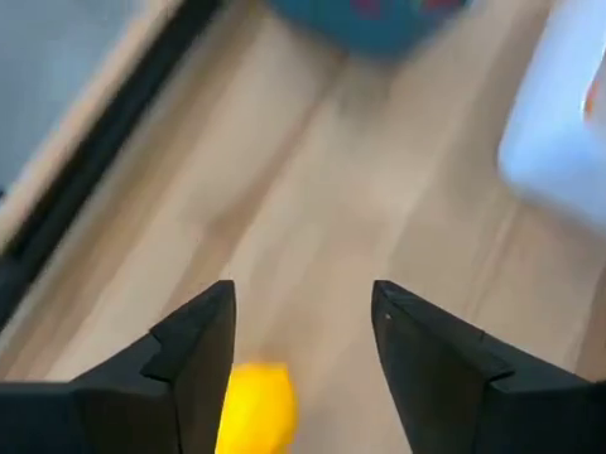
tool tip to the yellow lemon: 0.13 metres
